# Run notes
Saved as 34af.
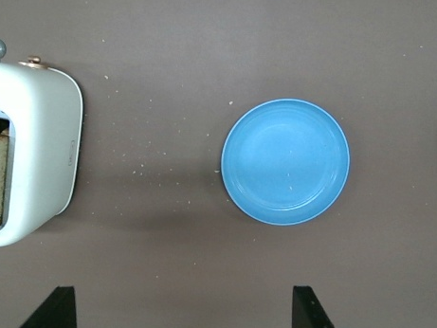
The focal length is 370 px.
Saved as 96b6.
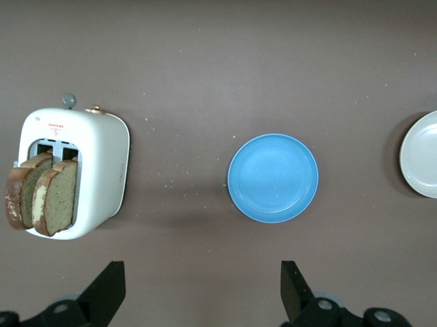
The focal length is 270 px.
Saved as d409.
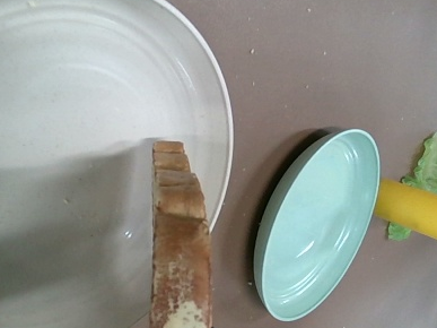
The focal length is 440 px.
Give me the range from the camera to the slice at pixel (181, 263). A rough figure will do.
5 inches.

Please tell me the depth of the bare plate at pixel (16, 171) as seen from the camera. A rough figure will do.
8 inches.

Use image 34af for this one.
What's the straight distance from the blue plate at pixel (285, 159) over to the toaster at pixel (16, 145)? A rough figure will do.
15 inches.

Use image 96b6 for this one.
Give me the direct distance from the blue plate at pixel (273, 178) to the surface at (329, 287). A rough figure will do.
12 inches.

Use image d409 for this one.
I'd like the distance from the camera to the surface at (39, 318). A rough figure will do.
9 inches.

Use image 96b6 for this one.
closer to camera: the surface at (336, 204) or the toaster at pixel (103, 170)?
The toaster at pixel (103, 170).

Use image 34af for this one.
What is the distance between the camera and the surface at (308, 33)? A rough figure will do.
22 inches.

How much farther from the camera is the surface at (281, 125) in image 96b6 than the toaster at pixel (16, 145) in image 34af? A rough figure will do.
7 inches.

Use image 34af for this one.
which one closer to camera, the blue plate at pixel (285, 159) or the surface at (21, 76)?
The surface at (21, 76).

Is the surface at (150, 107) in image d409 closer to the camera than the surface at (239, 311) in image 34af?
Yes.

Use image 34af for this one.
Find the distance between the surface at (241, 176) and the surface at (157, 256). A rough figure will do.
8 inches.

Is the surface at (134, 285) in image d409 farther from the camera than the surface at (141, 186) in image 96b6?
No.

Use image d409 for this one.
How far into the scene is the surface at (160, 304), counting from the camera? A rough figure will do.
5 inches.

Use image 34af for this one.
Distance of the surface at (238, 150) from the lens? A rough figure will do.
23 inches.

